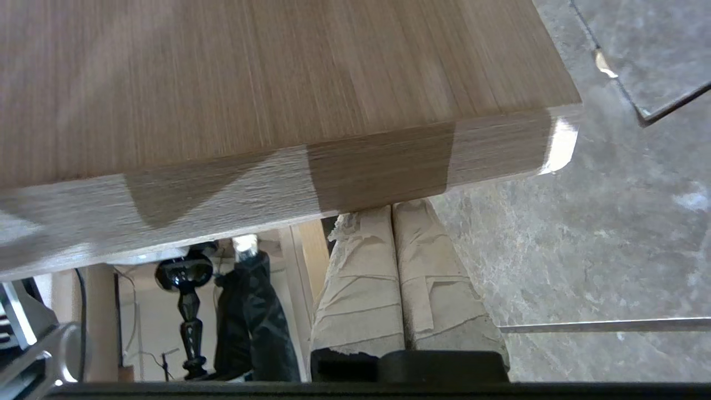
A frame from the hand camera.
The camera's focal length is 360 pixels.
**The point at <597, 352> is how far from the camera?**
About 20.2 cm.

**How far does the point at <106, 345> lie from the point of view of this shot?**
About 115.0 cm.

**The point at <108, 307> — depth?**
About 119.4 cm.

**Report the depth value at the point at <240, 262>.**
About 135.9 cm.

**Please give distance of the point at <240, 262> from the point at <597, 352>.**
About 130.3 cm.

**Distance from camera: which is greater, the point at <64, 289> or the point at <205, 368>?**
The point at <205, 368>.

